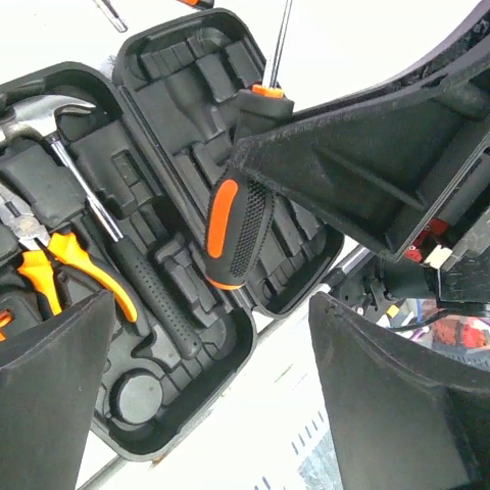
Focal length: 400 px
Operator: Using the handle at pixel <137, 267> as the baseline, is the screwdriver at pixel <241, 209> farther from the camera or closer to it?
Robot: Closer.
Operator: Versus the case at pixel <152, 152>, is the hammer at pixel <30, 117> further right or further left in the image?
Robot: Left.
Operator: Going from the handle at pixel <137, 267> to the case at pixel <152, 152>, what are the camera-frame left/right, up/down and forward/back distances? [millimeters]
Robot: 10 mm right, 82 mm up and 4 mm forward.
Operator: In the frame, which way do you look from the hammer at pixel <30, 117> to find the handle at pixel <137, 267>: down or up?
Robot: Down.
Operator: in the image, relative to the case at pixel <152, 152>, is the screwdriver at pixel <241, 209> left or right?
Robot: Right.
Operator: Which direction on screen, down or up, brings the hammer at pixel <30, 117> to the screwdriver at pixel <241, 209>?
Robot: Down.
